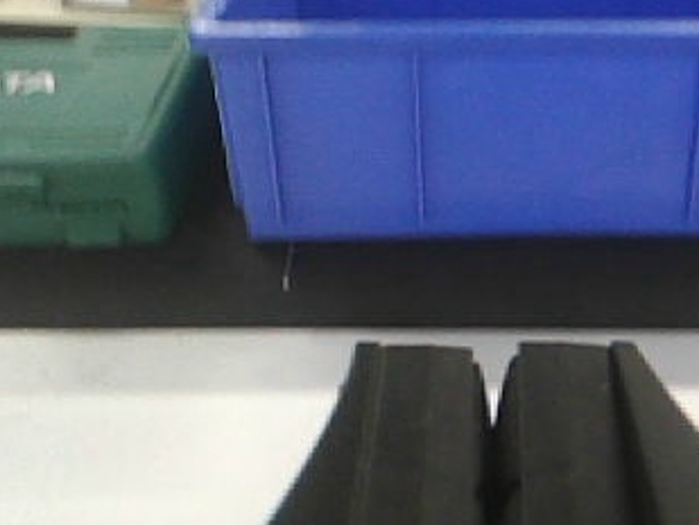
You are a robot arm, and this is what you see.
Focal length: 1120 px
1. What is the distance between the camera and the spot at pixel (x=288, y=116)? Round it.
75 centimetres
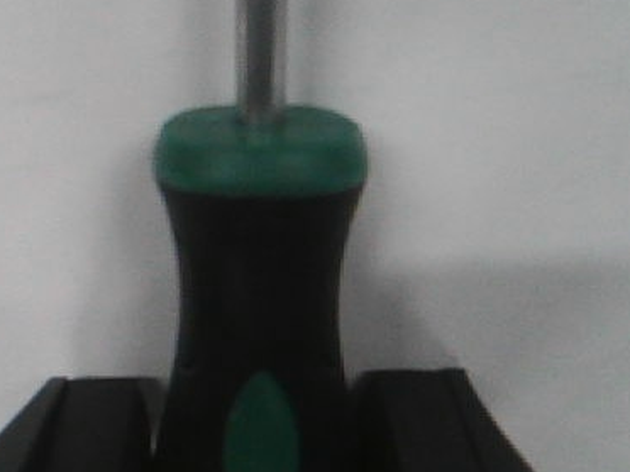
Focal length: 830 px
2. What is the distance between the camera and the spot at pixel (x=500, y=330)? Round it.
12 centimetres
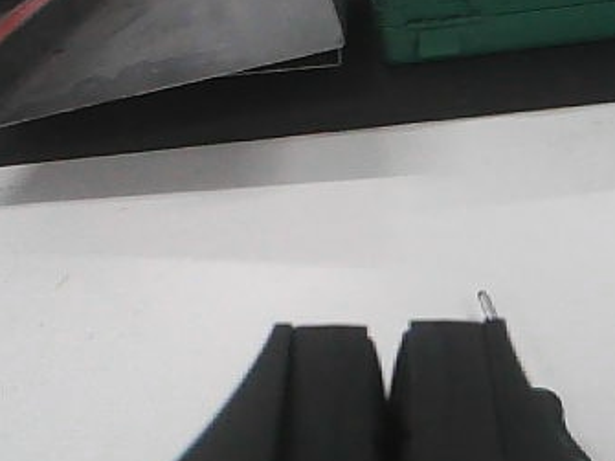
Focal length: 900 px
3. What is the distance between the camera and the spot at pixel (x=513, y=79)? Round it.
74 centimetres
